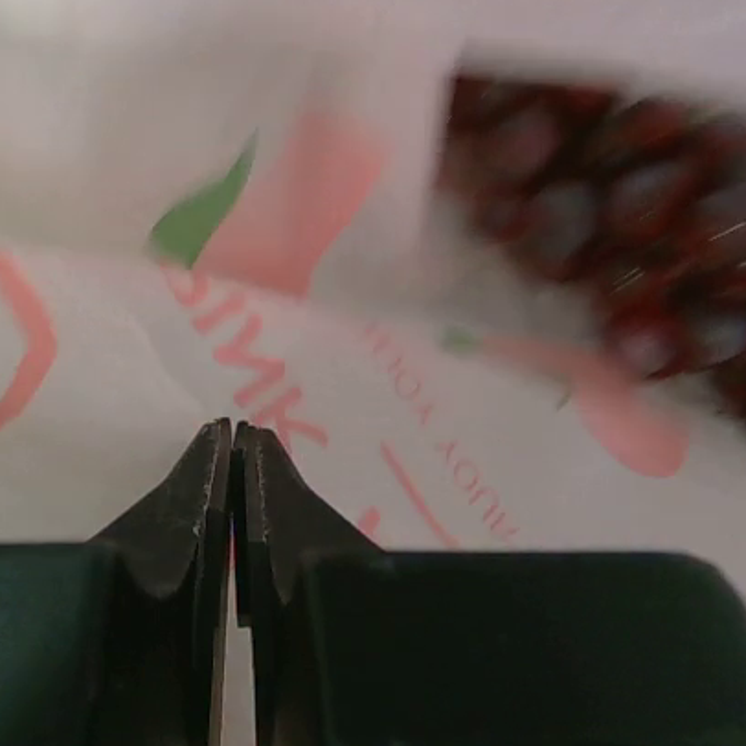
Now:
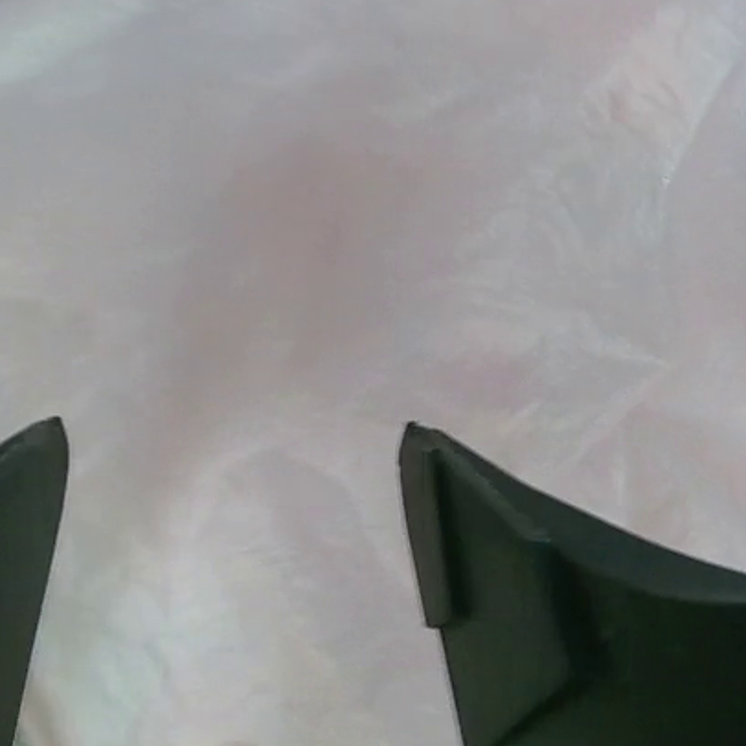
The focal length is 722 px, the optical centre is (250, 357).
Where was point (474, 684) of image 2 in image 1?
on the gripper
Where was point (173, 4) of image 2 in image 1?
out of view
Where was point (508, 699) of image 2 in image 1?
on the gripper
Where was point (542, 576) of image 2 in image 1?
on the gripper
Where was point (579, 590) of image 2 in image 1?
on the gripper
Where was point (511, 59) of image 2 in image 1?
out of view
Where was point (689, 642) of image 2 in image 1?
on the gripper
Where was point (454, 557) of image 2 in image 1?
on the gripper
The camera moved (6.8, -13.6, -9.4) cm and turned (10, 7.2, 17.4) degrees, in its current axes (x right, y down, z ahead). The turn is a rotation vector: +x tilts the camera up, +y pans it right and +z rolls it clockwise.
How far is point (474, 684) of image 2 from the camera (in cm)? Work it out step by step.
Match in image 1: it moves with the camera, so can't triangulate
Depth ≈ 12.2 cm
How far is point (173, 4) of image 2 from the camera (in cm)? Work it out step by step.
Match in image 1: out of view, so can't triangulate
Depth ≈ 32.9 cm
